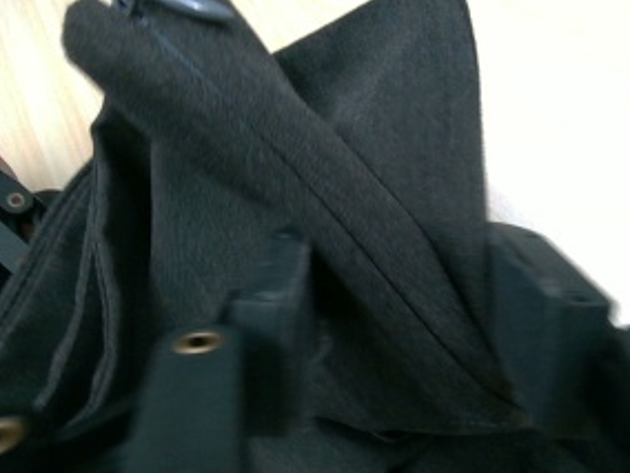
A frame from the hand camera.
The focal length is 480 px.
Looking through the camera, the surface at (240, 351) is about 65 millimetres away.
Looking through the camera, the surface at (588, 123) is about 201 millimetres away.
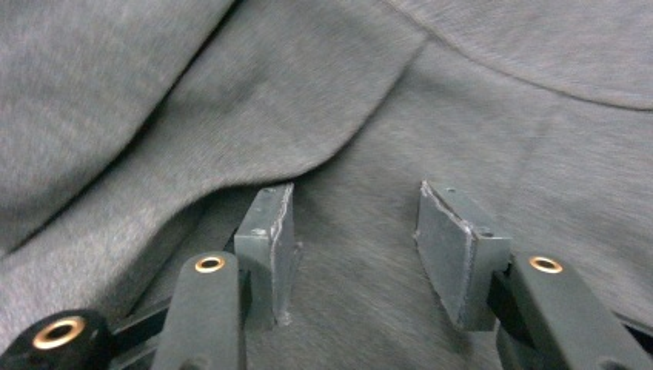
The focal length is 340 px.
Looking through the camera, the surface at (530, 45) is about 143 millimetres away.
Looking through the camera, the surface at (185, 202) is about 103 millimetres away.
